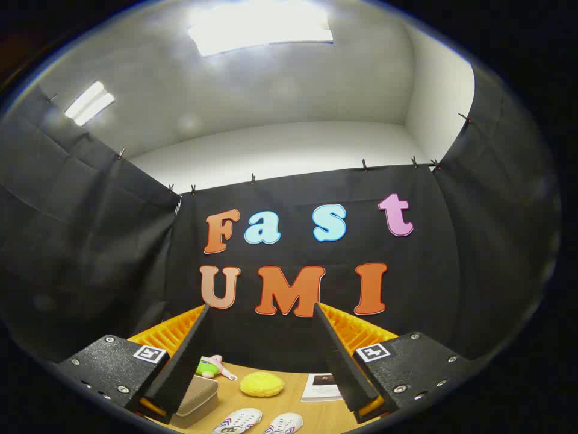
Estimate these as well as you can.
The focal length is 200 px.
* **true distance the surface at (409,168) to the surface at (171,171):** 2.92m
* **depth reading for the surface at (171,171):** 2.48m
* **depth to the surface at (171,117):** 2.17m
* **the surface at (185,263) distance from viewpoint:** 1.23m
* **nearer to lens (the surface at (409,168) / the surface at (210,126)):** the surface at (409,168)
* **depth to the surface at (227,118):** 2.43m
